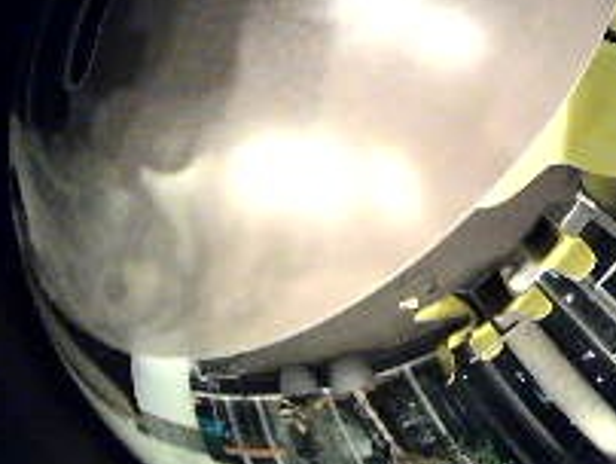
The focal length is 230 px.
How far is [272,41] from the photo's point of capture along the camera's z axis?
0.162 ft

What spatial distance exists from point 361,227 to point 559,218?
3417mm

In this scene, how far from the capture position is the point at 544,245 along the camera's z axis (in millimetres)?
1568

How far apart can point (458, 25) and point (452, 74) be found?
0.018 m

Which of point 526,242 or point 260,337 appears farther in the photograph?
point 526,242

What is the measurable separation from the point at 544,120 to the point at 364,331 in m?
2.483

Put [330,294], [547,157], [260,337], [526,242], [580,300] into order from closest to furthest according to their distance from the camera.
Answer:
[330,294]
[260,337]
[547,157]
[526,242]
[580,300]

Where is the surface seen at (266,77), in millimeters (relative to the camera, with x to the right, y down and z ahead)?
(-15, -39, 57)

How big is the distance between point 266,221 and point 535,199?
230.4 centimetres

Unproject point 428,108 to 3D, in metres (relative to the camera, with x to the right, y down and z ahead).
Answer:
(0.039, -0.042, 0.063)

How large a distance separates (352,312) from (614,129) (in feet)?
6.591

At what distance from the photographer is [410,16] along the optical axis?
0.041 metres

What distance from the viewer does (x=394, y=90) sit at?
5.9 cm

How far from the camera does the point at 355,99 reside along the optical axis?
61mm

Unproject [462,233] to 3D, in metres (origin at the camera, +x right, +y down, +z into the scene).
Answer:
(1.065, 0.073, 1.427)

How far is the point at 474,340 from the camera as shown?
2.536 m

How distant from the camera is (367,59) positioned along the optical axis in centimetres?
5.2

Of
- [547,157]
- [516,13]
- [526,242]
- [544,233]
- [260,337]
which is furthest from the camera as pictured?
[526,242]

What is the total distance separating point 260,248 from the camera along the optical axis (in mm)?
104

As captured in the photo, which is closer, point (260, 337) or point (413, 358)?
point (260, 337)

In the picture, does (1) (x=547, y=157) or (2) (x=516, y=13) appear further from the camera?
(1) (x=547, y=157)

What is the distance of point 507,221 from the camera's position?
1.456m

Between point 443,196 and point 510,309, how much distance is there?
128.40 inches
